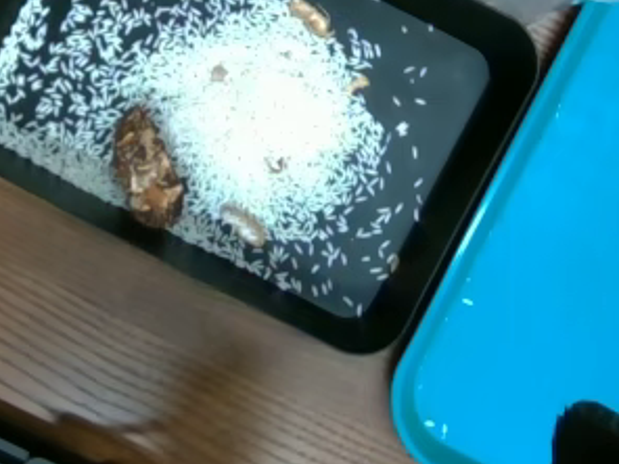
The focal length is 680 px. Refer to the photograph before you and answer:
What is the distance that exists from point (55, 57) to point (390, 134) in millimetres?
190

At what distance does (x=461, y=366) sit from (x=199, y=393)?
5.76 inches

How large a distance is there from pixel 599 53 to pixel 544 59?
29 mm

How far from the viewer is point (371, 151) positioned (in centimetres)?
37.8

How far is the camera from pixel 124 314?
1.235 ft

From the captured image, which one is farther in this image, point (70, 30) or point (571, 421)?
point (70, 30)

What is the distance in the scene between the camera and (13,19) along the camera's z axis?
354mm

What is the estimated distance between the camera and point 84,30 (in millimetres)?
358

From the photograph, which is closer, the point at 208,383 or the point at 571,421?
the point at 571,421

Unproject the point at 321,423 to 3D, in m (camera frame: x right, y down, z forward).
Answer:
(0.005, 0.107, 0.392)

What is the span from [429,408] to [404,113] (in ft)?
0.539

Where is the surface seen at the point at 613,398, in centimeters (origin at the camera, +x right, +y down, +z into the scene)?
(16.7, 9.1, 40.3)

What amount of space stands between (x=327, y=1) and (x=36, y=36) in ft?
0.532

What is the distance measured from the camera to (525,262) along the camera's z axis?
391mm

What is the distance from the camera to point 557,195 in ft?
1.274

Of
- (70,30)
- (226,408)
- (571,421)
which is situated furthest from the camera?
(226,408)

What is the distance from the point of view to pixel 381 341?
1.219 feet

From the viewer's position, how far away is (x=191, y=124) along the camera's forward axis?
36.8 centimetres

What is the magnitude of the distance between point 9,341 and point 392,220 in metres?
0.226

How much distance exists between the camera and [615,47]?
15.06 inches

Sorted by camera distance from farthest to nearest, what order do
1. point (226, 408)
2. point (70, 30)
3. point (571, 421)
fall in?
point (226, 408) > point (70, 30) > point (571, 421)

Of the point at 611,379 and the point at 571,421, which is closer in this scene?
the point at 571,421

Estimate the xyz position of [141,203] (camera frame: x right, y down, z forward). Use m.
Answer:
(-0.091, -0.015, 0.359)
